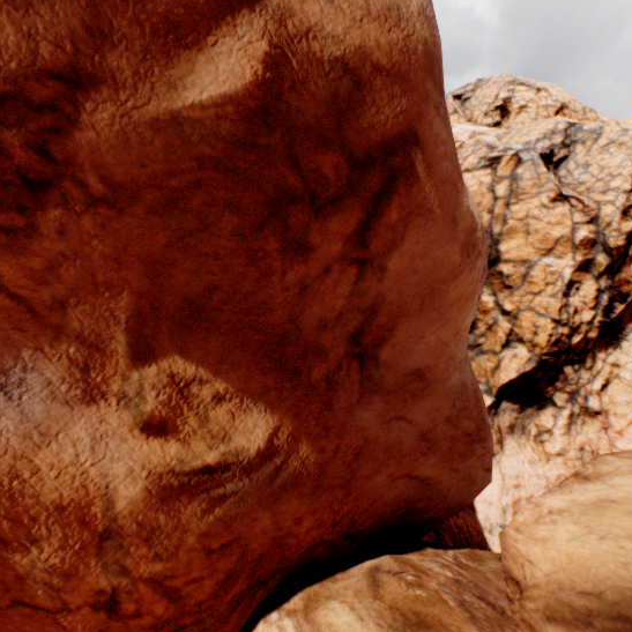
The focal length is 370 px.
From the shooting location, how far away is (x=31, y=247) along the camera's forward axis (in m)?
3.30

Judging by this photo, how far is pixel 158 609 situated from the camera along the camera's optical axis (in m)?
4.70

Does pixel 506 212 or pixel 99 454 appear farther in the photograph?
pixel 506 212

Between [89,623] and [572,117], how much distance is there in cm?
7906

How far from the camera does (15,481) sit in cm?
364

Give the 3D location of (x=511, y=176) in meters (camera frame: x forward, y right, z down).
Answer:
(23.27, 11.95, -8.66)

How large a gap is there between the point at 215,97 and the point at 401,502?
7527mm

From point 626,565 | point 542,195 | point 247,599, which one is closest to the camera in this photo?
point 626,565

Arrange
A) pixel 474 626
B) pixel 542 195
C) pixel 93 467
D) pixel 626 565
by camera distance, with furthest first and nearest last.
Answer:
pixel 542 195
pixel 474 626
pixel 93 467
pixel 626 565

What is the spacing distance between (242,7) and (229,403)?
13.5ft

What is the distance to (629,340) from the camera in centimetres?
2287

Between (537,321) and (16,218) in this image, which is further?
(537,321)

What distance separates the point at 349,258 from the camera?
464cm

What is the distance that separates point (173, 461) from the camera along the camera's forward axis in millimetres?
4272

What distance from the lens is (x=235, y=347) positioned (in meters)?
4.53

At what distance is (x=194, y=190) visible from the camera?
359 cm

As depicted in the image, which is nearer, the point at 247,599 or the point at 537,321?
the point at 247,599

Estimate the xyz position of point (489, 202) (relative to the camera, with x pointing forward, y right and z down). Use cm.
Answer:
(2386, 1088, -721)

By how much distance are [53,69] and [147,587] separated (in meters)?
5.58

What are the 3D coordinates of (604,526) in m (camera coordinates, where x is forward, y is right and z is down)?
(3.42, 2.48, 1.81)

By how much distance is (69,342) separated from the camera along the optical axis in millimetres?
3659

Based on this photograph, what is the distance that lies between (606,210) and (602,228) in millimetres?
957

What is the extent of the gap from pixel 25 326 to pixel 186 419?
1.92 meters
